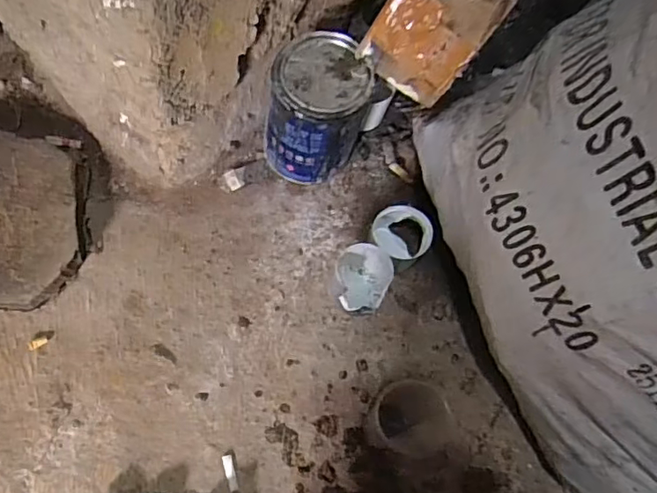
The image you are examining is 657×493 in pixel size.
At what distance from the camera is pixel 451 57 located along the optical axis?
577 mm

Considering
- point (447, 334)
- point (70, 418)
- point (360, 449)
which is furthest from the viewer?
point (447, 334)

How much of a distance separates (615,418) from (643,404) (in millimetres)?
30

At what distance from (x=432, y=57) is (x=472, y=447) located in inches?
15.67

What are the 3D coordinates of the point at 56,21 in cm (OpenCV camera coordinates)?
(-29.6, -24.2, 57.2)

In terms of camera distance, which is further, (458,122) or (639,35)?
(458,122)

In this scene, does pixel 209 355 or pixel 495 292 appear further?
pixel 209 355

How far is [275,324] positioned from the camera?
0.604m

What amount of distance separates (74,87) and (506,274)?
1.713ft

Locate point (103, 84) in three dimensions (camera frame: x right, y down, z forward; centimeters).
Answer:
(-25.2, -17.8, 58.7)

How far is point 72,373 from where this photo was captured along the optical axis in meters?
0.525

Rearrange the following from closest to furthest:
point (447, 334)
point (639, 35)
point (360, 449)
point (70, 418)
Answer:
point (639, 35)
point (70, 418)
point (360, 449)
point (447, 334)

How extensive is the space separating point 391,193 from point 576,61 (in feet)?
0.925

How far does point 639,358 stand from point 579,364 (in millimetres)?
45

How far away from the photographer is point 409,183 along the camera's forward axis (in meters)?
0.719

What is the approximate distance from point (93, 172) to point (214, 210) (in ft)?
0.521

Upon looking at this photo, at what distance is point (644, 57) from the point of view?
1.362 feet

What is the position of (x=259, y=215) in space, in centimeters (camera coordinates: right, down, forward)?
(-8.9, -3.6, 66.4)

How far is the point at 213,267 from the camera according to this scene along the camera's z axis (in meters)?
0.620

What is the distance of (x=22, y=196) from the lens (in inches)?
22.45

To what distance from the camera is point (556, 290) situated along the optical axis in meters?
0.455

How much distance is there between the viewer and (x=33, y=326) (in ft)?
1.768

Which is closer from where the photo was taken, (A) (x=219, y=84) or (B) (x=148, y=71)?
(B) (x=148, y=71)
